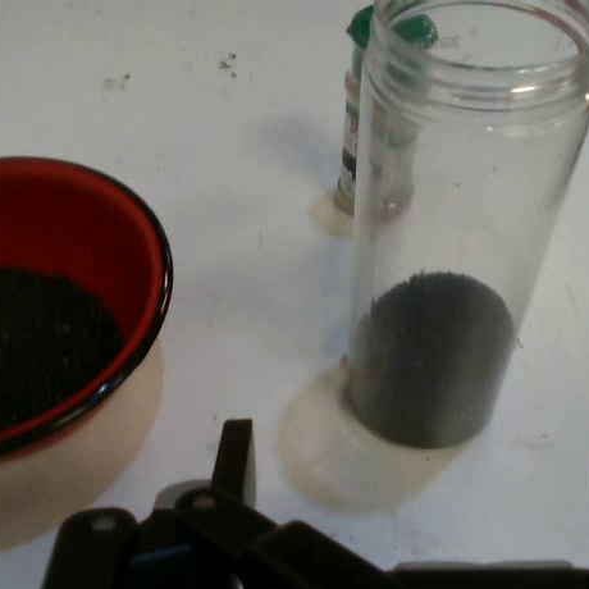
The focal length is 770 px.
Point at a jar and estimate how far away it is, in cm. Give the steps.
Position in the image: (451, 243)
Opposite edges: (355, 196), (552, 231)
Span in the image = √((552 − 355)² + (231 − 196)²) = 200 px
True span ≈ 6.0 cm
Depth = focal length × true span / span in the image = 770 × 6.0 / 200 = 23.1 cm
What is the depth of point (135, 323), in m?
0.342
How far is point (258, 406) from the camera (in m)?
0.337
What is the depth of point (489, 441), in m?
0.321
